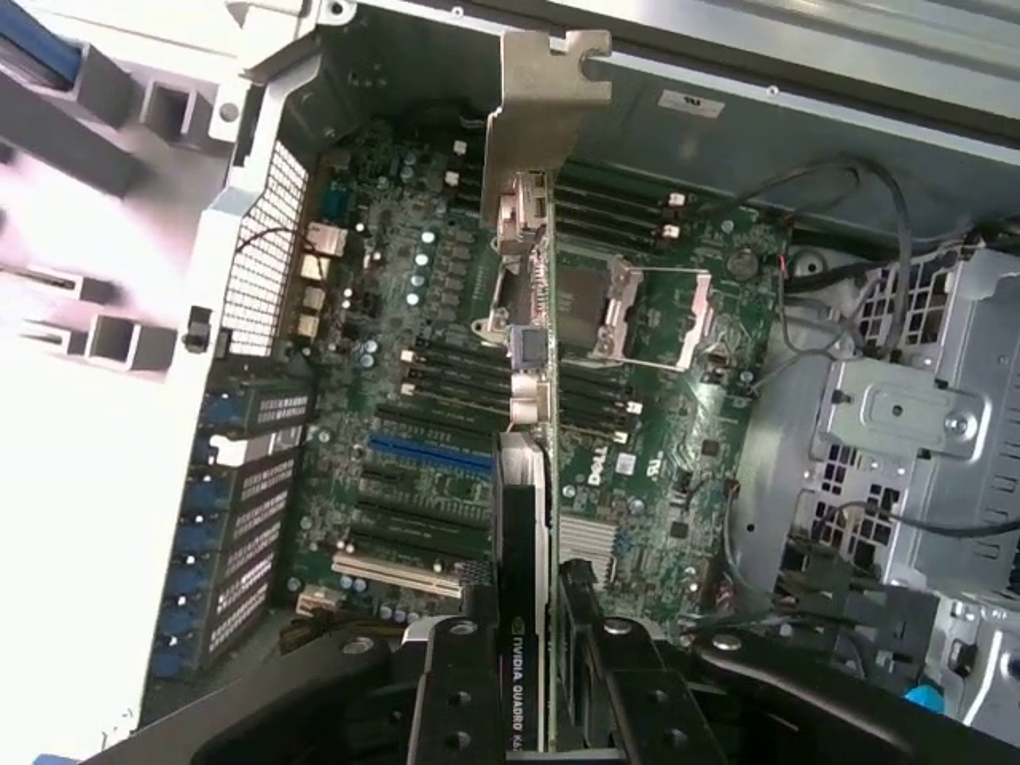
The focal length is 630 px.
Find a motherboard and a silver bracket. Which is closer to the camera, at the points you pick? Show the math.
Motherboard: pixel (405, 298), depth: about 41.0 cm
Silver bracket: pixel (890, 410), depth: about 33.9 cm
Compare the depths: 33.9 < 41.0
Closer to the camera: silver bracket
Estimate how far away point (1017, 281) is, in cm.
33.9
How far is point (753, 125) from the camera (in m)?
0.301
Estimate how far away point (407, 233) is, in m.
0.409
